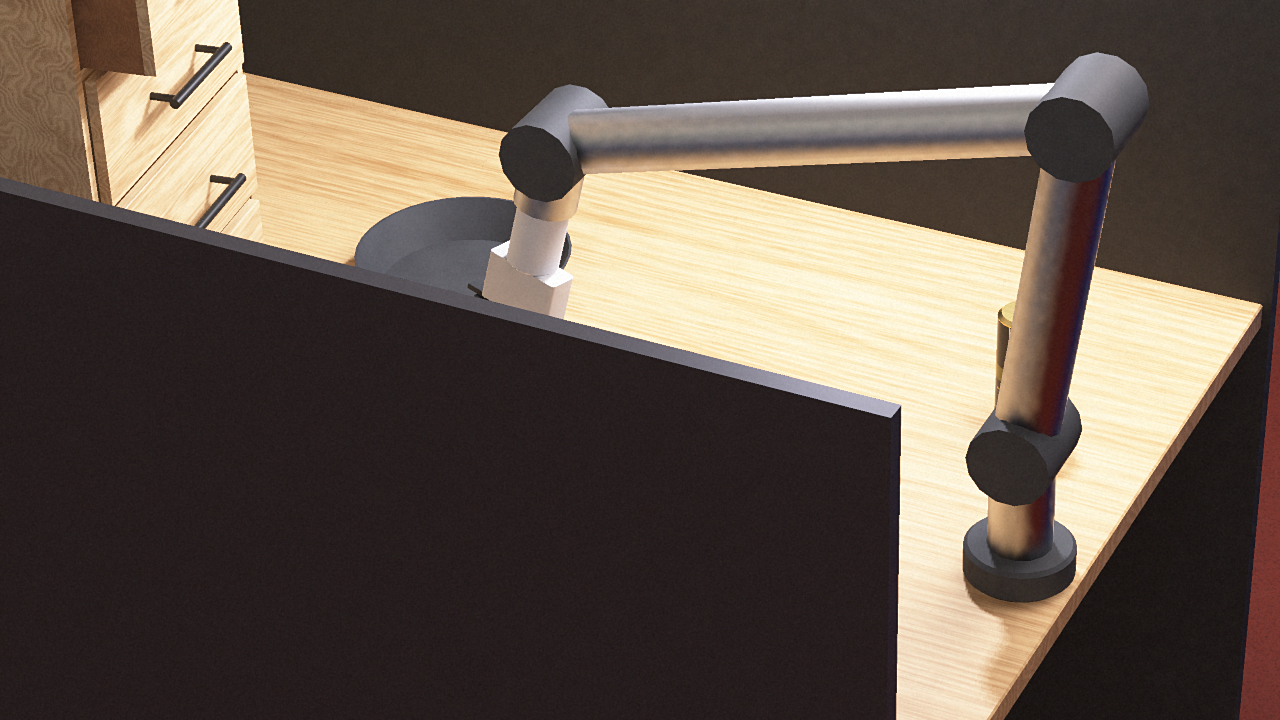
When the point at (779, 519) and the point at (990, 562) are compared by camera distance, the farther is the point at (990, 562).
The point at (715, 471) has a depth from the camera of 2.58 metres.
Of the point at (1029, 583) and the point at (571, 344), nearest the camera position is the point at (571, 344).
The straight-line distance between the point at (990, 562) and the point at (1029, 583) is 0.04 metres.
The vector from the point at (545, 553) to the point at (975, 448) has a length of 0.49 metres.
